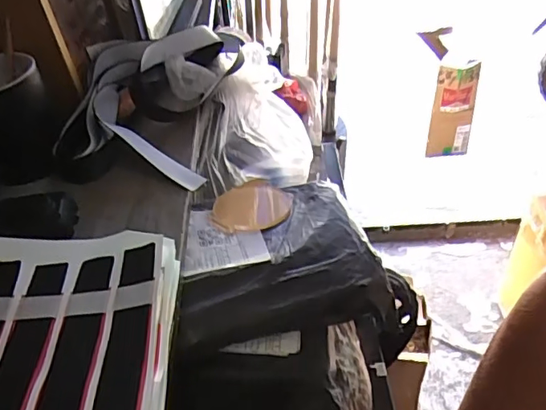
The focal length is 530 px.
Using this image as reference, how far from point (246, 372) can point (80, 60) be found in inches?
14.85

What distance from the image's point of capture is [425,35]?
2.23 m

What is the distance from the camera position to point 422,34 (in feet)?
7.26

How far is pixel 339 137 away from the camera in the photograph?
138.1 centimetres

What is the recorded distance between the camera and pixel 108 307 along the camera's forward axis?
0.35 m

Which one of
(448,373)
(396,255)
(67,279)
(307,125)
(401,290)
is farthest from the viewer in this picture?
(396,255)

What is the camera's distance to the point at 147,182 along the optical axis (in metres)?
0.47

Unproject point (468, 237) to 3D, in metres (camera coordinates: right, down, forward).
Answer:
(0.679, 0.113, 1.858)

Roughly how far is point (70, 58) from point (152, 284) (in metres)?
0.30

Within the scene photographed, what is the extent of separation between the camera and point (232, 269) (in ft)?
1.41

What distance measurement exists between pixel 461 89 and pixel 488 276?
1139 millimetres

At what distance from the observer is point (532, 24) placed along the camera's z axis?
249.7 centimetres

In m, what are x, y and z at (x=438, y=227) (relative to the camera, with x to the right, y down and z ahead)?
(0.577, 0.080, 1.859)

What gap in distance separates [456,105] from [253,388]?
246.8 centimetres

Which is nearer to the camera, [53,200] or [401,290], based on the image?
[53,200]

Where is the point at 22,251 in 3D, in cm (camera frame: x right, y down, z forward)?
(-18.8, 3.5, 39.0)

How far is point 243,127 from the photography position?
0.63 m

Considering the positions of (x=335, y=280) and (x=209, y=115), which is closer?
(x=335, y=280)

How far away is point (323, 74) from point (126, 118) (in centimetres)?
84.7

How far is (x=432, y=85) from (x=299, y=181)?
2.00 meters

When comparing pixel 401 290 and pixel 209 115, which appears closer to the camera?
pixel 209 115

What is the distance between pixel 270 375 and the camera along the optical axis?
1.358ft

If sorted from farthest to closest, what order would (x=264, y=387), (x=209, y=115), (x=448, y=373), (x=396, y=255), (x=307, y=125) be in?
(x=396, y=255) > (x=448, y=373) > (x=307, y=125) > (x=209, y=115) > (x=264, y=387)
